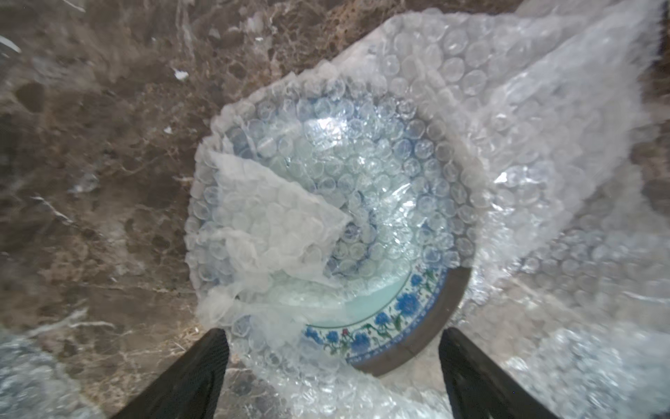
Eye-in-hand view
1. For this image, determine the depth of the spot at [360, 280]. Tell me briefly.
Looking through the camera, the spot at [360, 280] is about 14.0 cm away.
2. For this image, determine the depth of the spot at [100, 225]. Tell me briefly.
Looking through the camera, the spot at [100, 225] is about 13.7 cm away.
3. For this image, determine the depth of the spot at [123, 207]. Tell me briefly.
Looking through the camera, the spot at [123, 207] is about 13.7 cm away.
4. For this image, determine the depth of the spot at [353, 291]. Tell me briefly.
Looking through the camera, the spot at [353, 291] is about 14.0 cm away.
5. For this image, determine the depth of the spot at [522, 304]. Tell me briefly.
Looking through the camera, the spot at [522, 304] is about 14.7 cm away.
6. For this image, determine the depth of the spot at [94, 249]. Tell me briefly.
Looking through the camera, the spot at [94, 249] is about 13.6 cm away.
